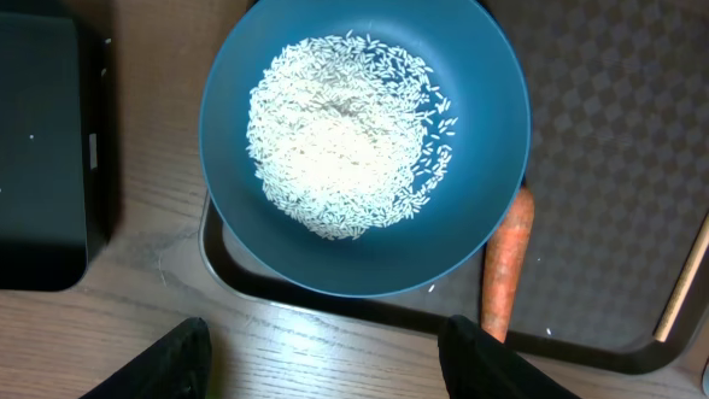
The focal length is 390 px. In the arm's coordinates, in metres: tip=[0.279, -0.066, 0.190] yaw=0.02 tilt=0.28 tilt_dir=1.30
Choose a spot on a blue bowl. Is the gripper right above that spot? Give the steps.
Blue bowl: pixel (417, 15)
Going straight down, the gripper lands at: (303, 193)
Gap right in the picture ≈ 0.072 m
Gap up in the picture ≈ 0.121 m
Picture right, in the arm's axes = (cos(yaw), sin(yaw)) = (cos(0.02), sin(0.02)) = (1.000, 0.020)
Picture up, in the arm's axes = (-sin(yaw), cos(yaw)) = (-0.020, 1.000)
Move = gap right × picture right + gap up × picture up = 0.072 × (1.000, 0.020) + 0.121 × (-0.020, 1.000) = (0.070, 0.122) m
New position = tip + move = (0.279, -0.066) + (0.070, 0.122) = (0.349, 0.056) m
Length of the move = √(0.070² + 0.122²) = 0.141 m
Lined up (within 0.02 m)? 0.141 ≥ 0.02, so no
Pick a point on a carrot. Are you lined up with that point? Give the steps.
Carrot: pixel (507, 246)
Going straight down, the gripper lands at: (303, 193)
Gap right in the picture ≈ 0.145 m
Gap up in the picture ≈ -0.035 m
Picture right, in the arm's axes = (cos(yaw), sin(yaw)) = (cos(0.02), sin(0.02)) = (1.000, 0.020)
Picture up, in the arm's axes = (-sin(yaw), cos(yaw)) = (-0.020, 1.000)
Move = gap right × picture right + gap up × picture up = 0.145 × (1.000, 0.020) + (-0.035) × (-0.020, 1.000) = (0.146, -0.032) m
New position = tip + move = (0.279, -0.066) + (0.146, -0.032) = (0.425, -0.098) m
Length of the move = √(0.146² + (-0.032)²) = 0.149 m
Lined up (within 0.02 m)? 0.149 ≥ 0.02, so no
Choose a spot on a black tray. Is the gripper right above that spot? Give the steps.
Black tray: pixel (608, 39)
Going straight down, the gripper lands at: (303, 193)
Gap right in the picture ≈ 0.219 m
Gap up in the picture ≈ 0.114 m
Picture right, in the arm's axes = (cos(yaw), sin(yaw)) = (cos(0.02), sin(0.02)) = (1.000, 0.020)
Picture up, in the arm's axes = (-sin(yaw), cos(yaw)) = (-0.020, 1.000)
Move = gap right × picture right + gap up × picture up = 0.219 × (1.000, 0.020) + 0.114 × (-0.020, 1.000) = (0.217, 0.118) m
New position = tip + move = (0.279, -0.066) + (0.217, 0.118) = (0.496, 0.052) m
Length of the move = √(0.217² + 0.118²) = 0.247 m
Lined up (within 0.02 m)? 0.247 ≥ 0.02, so no
